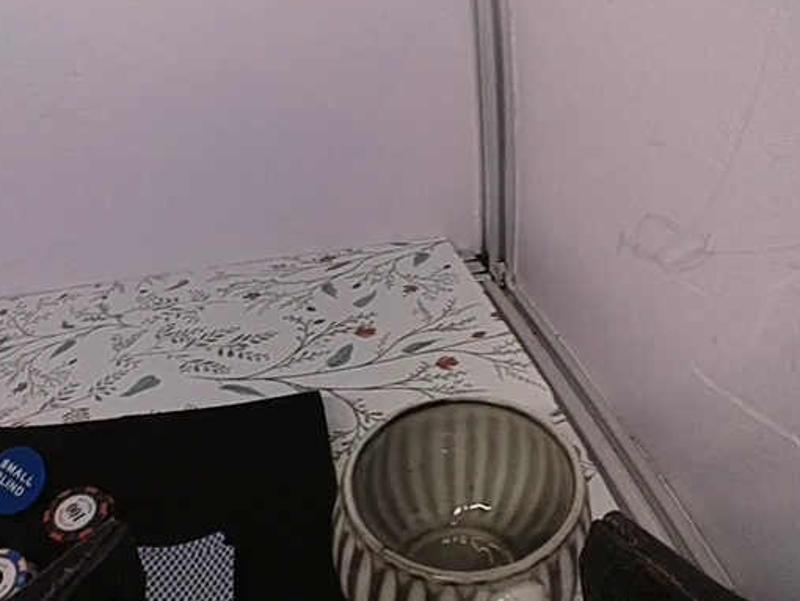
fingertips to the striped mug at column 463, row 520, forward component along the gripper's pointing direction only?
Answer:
9.1 cm.
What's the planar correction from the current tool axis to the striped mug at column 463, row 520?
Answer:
4.7 cm right and 10.2 cm down.
